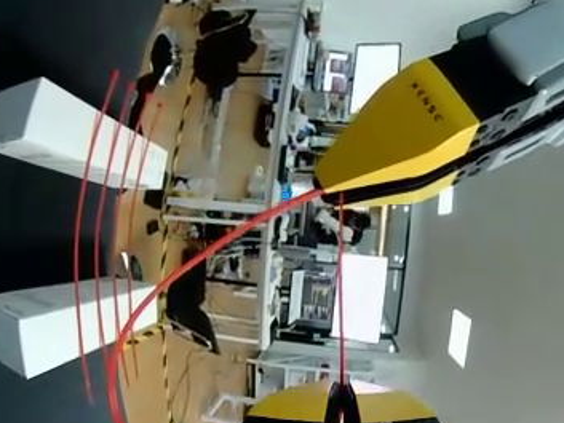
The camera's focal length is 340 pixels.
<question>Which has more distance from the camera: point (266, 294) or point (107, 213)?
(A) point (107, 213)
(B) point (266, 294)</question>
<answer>(B)</answer>
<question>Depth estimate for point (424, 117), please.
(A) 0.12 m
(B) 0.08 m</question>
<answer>(B)</answer>
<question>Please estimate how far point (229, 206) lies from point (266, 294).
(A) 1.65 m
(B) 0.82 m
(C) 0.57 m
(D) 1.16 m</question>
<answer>(C)</answer>
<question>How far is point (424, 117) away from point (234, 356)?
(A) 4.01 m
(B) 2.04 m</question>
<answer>(A)</answer>
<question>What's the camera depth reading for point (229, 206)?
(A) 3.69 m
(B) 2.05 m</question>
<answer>(B)</answer>
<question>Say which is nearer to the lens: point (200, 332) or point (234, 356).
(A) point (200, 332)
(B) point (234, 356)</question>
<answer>(A)</answer>
